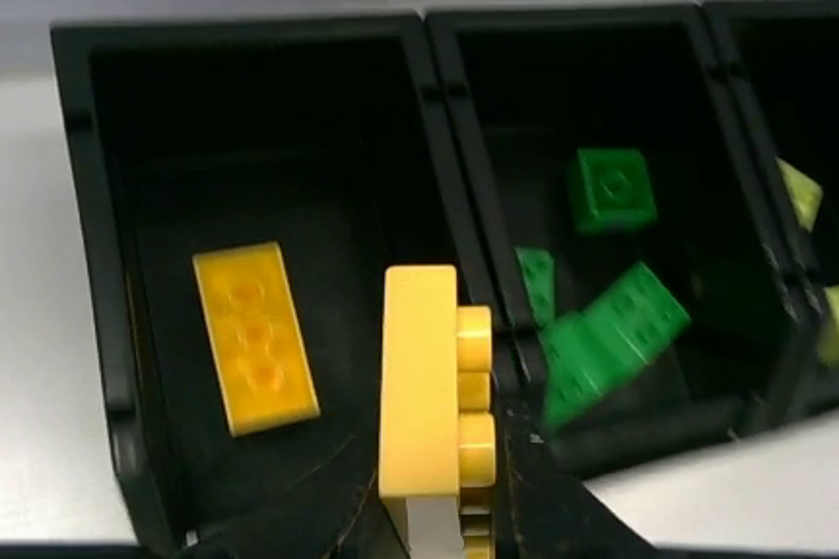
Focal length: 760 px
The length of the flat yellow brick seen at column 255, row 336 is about 6.7 centimetres.
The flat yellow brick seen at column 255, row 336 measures 3.1 centimetres across.
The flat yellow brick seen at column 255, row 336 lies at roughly 27.1 centimetres from the camera.
